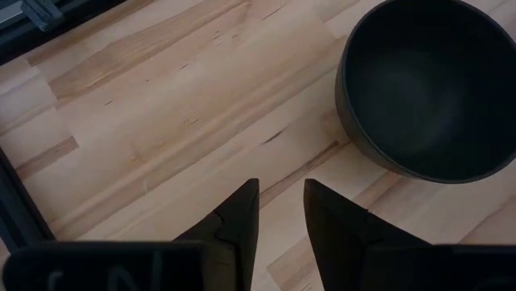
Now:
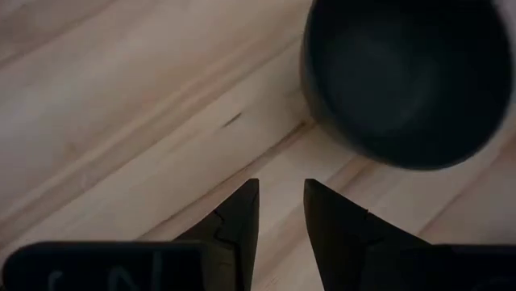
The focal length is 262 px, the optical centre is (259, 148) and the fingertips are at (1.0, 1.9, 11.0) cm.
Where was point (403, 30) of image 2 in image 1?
[428, 60]
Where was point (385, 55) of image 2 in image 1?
[412, 82]
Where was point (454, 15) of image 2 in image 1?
[474, 48]
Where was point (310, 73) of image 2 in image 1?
[345, 97]
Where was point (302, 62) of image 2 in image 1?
[337, 87]
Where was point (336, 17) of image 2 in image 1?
[369, 49]
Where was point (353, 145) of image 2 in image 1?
[383, 161]
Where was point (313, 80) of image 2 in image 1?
[347, 103]
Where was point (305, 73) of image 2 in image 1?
[340, 96]
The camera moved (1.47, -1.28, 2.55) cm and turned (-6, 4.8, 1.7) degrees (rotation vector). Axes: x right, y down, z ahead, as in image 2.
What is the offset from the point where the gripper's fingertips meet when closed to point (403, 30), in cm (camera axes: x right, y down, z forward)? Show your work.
Same point in image 1: (428, 60)
Lens distortion: small
Without the rotation = (428, 60) rotated by (6, -4.8, -1.7) degrees = (402, 29)
Disparity in x = 402 - 403 = -1 px, too small to triangulate
Depth by eye ≈ 21.1 cm
Right of the camera = (x - centre x) * depth / focal length = (403 - 259) * 21.1 / 262 = 11.6 cm
Down from the camera = (y - centre y) * depth / focal length = (30 - 148) * 21.1 / 262 = -9.5 cm
From the fingertips = (right, down, depth) - fingertips = (11.6, -9.5, 21.1) - (1.0, 1.9, 11.0) = (10.6, -11.4, 10.1) cm
Between the fingers? no
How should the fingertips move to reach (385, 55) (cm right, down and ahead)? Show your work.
Same point in image 1: (412, 82)
Lens distortion: small
Without the rotation = (412, 82) rotated by (6, -4.8, -1.7) degrees = (386, 51)
Disparity in y = 51 - 55 = -4 px, too small to triangulate
Depth by eye ≈ 22.1 cm
Right of the camera = (x - centre x) * depth / focal length = (385 - 259) * 22.1 / 262 = 10.6 cm
Down from the camera = (y - centre y) * depth / focal length = (55 - 148) * 22.1 / 262 = -7.8 cm
From the fingertips = (right, down, depth) - fingertips = (10.6, -7.8, 22.1) - (1.0, 1.9, 11.0) = (9.6, -9.7, 11.1) cm
Between the fingers? no
